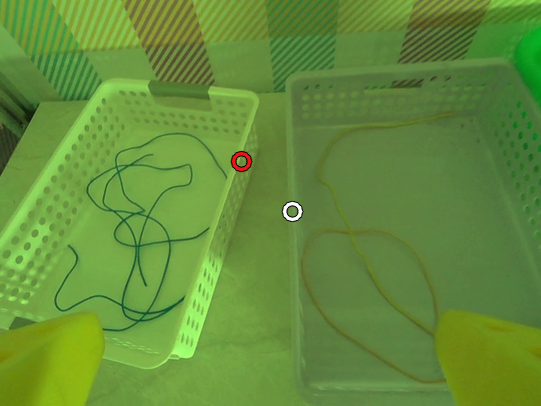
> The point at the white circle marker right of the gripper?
Yes
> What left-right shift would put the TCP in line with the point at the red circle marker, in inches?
Left by 1.0 inches
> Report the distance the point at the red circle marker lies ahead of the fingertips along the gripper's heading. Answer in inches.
Approx. 10.4 inches
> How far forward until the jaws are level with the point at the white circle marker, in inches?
Approx. 7.8 inches
